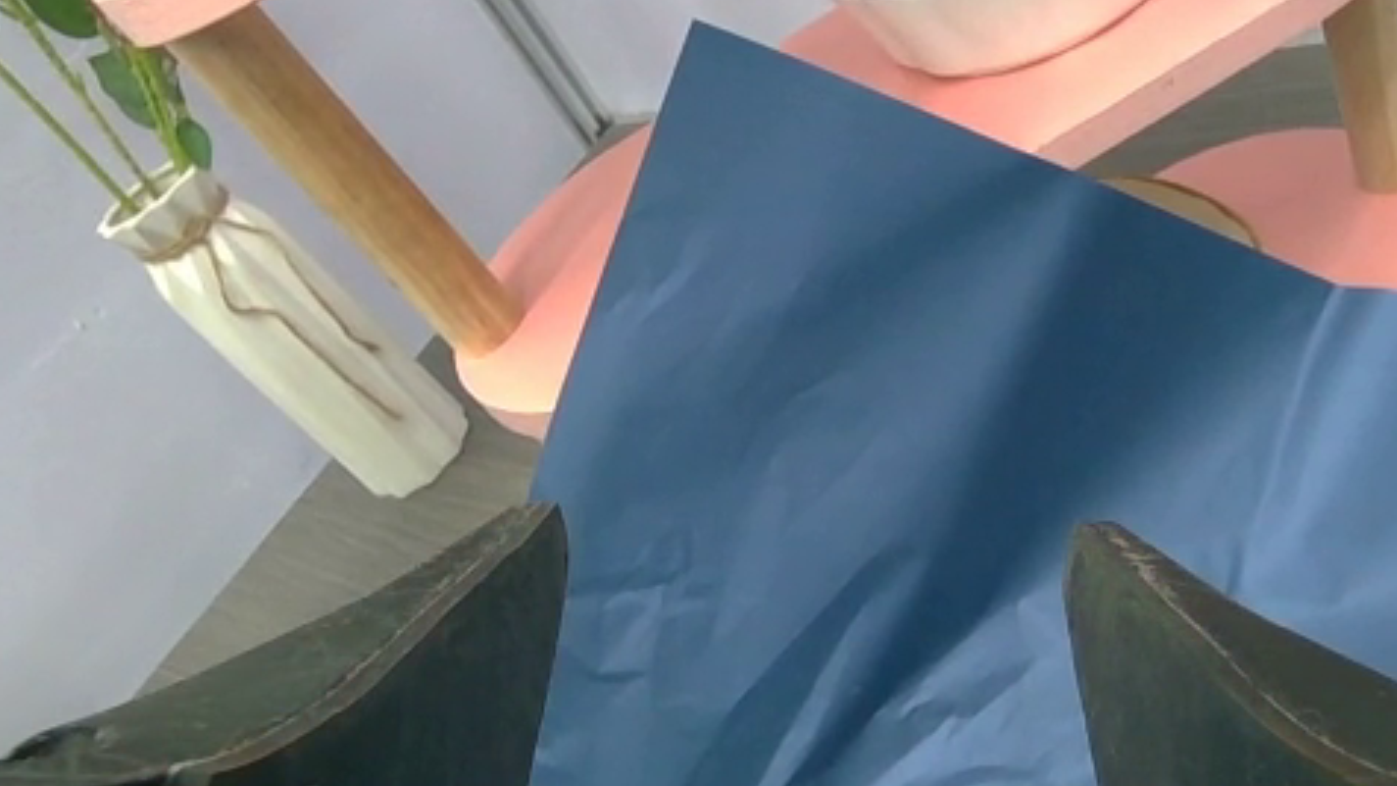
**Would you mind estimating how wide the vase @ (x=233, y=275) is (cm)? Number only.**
7.6

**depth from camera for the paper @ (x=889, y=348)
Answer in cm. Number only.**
37.5

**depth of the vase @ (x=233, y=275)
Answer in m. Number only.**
0.650

